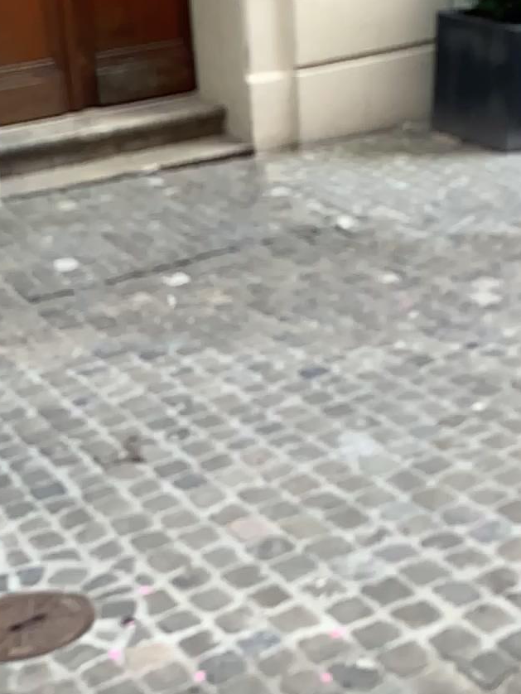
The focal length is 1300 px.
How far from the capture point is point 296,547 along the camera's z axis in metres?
2.92

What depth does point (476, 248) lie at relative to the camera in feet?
16.1

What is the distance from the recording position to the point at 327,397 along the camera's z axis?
3.71 metres

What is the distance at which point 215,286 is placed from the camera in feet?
15.6

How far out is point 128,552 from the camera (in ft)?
9.76

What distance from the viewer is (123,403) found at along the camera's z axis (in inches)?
151

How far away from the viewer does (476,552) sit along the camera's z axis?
2806 millimetres
